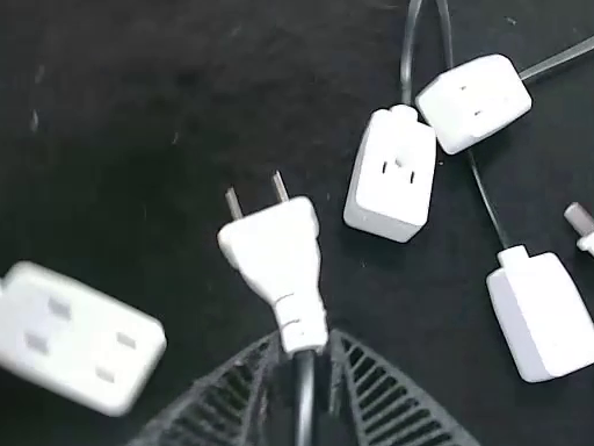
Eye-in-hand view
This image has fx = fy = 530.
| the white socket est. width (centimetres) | 3.1 |
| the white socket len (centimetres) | 5.4 |
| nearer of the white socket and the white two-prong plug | white two-prong plug |
